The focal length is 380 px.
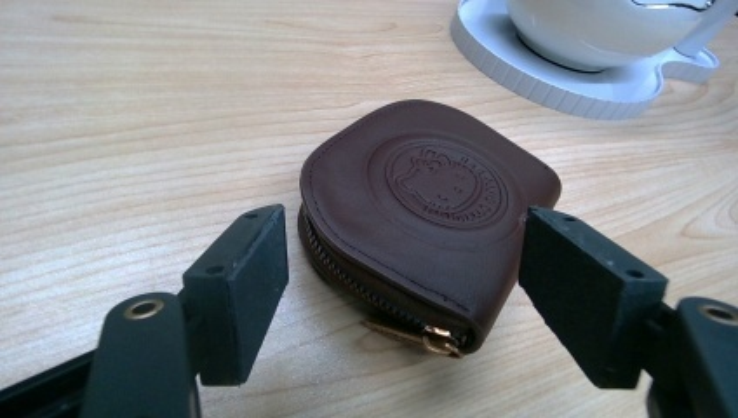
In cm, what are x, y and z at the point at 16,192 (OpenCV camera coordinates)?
(-13.1, -0.6, 13.9)

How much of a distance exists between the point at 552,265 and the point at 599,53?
22.6 cm

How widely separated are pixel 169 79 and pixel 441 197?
0.157 meters

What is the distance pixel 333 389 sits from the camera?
0.393 feet

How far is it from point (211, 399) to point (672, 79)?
425 mm

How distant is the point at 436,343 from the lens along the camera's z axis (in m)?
0.116

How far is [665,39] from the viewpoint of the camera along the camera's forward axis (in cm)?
23.6

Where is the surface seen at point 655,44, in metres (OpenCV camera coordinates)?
(0.182, -0.105, 0.239)

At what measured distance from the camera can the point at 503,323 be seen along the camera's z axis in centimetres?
14.7

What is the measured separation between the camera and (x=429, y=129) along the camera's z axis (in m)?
0.165

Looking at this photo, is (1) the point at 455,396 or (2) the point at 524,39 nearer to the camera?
(1) the point at 455,396

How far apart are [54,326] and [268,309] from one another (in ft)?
0.259

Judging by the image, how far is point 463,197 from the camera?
14.3 centimetres

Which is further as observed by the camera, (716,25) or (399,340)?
(716,25)

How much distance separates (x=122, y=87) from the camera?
0.186 m

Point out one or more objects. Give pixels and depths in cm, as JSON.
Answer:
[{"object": "dark brown leather zip pouch", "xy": [427, 216], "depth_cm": 13.3}, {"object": "round bowl-like dish", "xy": [611, 26], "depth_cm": 22.6}]

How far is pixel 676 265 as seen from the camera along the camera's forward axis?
0.609 ft

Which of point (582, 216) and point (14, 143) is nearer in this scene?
point (14, 143)
